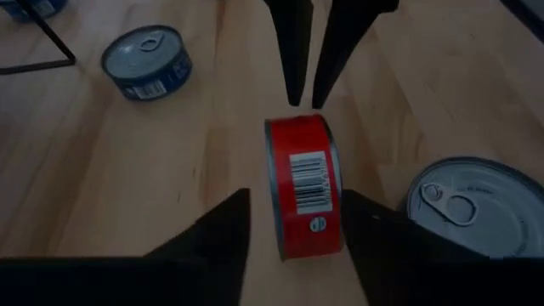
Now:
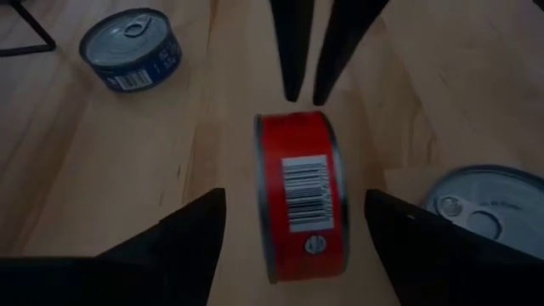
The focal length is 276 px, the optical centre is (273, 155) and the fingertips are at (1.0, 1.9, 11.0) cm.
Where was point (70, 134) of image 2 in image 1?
[94, 140]
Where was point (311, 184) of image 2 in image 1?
[314, 175]
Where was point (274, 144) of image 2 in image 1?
[282, 143]
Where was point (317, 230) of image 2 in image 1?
[319, 212]
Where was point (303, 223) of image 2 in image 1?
[308, 206]
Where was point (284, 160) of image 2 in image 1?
[291, 156]
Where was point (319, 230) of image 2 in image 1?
[320, 212]
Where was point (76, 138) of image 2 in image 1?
[100, 144]
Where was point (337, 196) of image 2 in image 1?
[335, 184]
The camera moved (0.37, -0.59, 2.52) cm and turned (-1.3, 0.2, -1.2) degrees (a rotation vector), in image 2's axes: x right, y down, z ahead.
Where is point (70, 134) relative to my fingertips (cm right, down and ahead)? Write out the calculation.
In image 1: (94, 140)
Lens distortion: small
Corrected for the turn = (94, 140) rotated by (1.3, -0.2, 1.2) degrees = (93, 130)
Parallax in x = 93 - 70 = 23 px
Pixels from centre = 93 - 273 = -180 px
Depth = (focal length * move right - pixels from centre * move ahead) / parallax = (276 * 0.37 - (-180) * 2.52) / 23 = (102.12 - (-453.6)) / 23 = 555.72 / 23 = 24.2 cm
Right of the camera ≈ -18.0 cm
Down from the camera ≈ -1.8 cm
Offset = (right, down, depth) - fingertips = (-18.0, -1.8, 24.2) - (1.0, 1.9, 11.0) = (-19.0, -3.7, 13.2) cm
Between the fingers? no
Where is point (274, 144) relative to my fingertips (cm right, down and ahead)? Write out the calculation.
In image 1: (282, 143)
Lens distortion: small
Corrected for the turn = (282, 143) rotated by (1.3, -0.2, 1.2) degrees = (281, 137)
Parallax in x = 281 - 274 = 7 px, too small to triangulate
Depth by eye ≈ 11.3 cm
Right of the camera = (x - centre x) * depth / focal length = (274 - 273) * 11.3 / 276 = 0.0 cm
Down from the camera = (y - centre y) * depth / focal length = (144 - 155) * 11.3 / 276 = -0.5 cm
Offset = (right, down, depth) - fingertips = (0.0, -0.5, 11.3) - (1.0, 1.9, 11.0) = (-1.0, -2.4, 0.3) cm
Between the fingers? no
